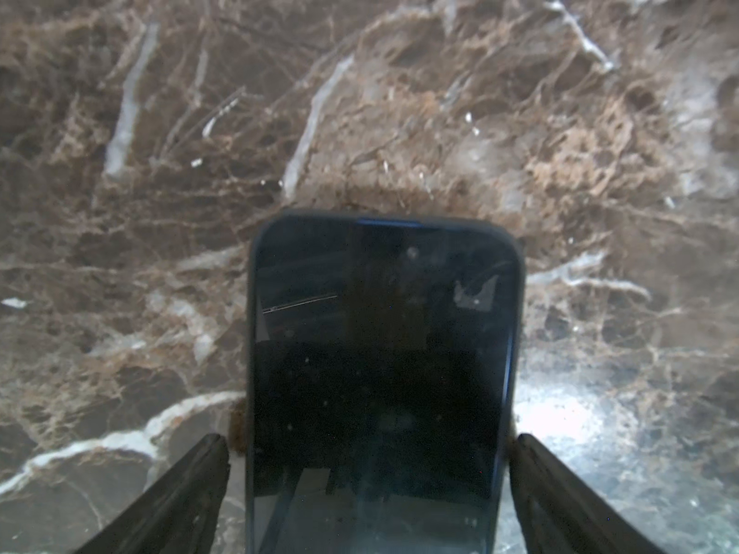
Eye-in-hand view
How much should the end effector move right or left, up or down, and forward or back to get to the phone at (384, 335) in m? Digits only. Count right and down and forward as positive. +0.01, -0.04, +0.01
